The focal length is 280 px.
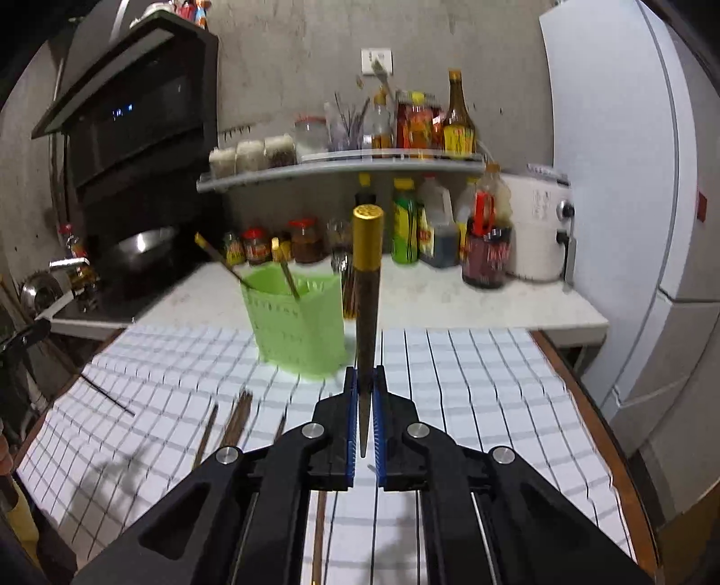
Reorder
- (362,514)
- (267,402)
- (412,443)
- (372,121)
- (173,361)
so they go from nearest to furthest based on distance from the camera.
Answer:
1. (412,443)
2. (362,514)
3. (267,402)
4. (173,361)
5. (372,121)

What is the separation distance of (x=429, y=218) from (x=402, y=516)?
2.258 feet

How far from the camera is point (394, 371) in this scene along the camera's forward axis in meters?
0.394

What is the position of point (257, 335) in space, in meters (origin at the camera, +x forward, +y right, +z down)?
(0.408, -0.165, 0.044)

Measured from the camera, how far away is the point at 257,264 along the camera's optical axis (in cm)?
82.9

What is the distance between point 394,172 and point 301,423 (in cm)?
67.5

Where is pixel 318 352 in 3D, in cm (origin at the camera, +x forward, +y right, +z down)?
(36.7, -6.1, 6.0)

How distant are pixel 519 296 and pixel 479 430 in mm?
420

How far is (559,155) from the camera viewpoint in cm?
60.0

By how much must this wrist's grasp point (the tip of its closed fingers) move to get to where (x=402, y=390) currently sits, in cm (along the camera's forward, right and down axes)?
(22.7, 5.1, 7.5)

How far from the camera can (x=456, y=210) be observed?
0.698 meters

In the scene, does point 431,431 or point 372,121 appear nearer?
point 431,431

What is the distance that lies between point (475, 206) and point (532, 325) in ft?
0.960

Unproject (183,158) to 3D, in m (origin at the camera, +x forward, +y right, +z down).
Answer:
(0.675, -0.597, -0.494)

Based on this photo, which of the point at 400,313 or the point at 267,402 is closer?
the point at 267,402

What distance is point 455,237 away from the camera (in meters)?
0.710

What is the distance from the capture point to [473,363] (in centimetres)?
40.0

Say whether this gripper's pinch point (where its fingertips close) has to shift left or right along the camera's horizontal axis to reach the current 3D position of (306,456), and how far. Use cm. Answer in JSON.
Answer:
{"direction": "left", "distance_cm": 1.7}

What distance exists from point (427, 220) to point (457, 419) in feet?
1.822

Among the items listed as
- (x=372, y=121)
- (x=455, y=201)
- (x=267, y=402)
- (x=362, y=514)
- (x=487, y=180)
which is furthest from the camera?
(x=455, y=201)

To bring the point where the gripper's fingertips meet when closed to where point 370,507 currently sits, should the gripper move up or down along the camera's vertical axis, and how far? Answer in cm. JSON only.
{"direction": "down", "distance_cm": 15.7}

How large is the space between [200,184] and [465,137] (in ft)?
2.391

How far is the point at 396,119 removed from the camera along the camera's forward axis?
0.622m

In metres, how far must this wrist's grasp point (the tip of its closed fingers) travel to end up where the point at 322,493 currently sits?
0.187

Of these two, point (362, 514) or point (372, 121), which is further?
point (372, 121)

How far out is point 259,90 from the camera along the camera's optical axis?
24.16 inches

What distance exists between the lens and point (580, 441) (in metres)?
0.240
